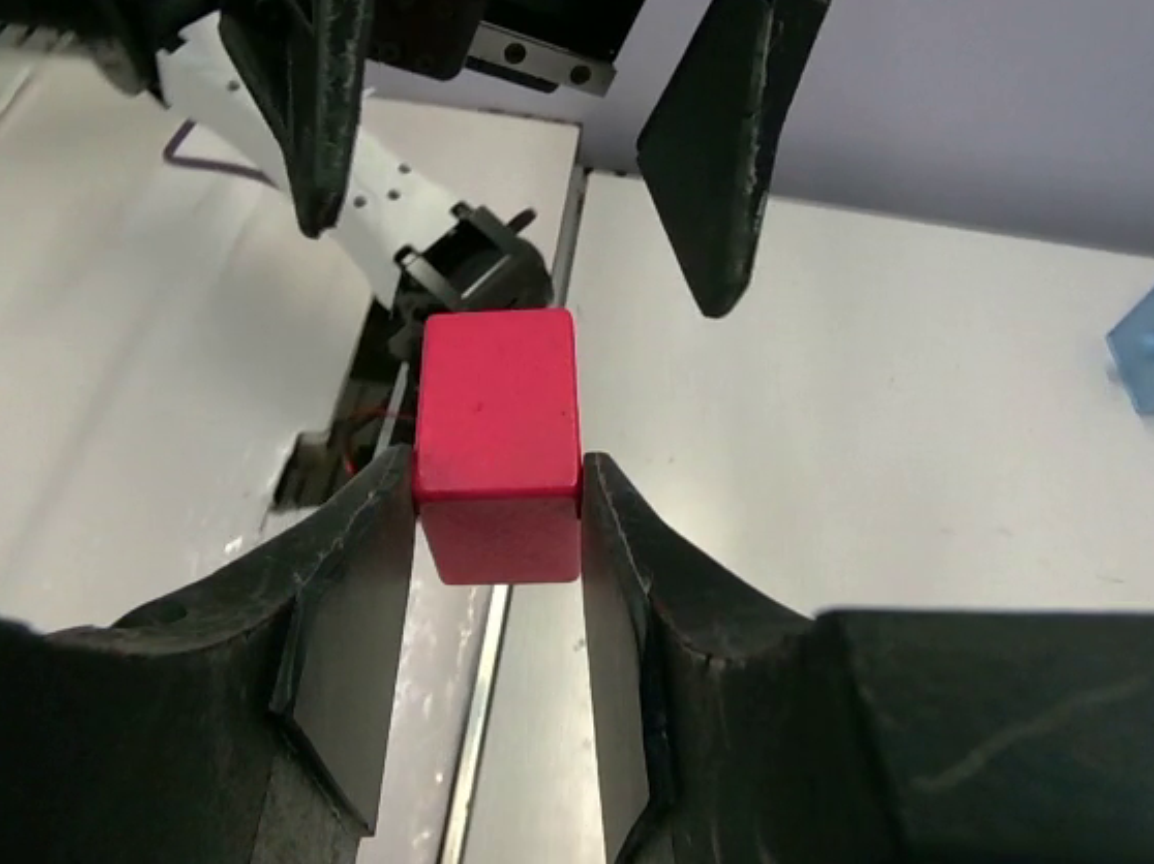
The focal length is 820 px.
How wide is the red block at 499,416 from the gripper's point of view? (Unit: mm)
About 29 millimeters.
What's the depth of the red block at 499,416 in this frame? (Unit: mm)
About 149 millimeters.
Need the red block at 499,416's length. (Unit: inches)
About 2.1 inches.
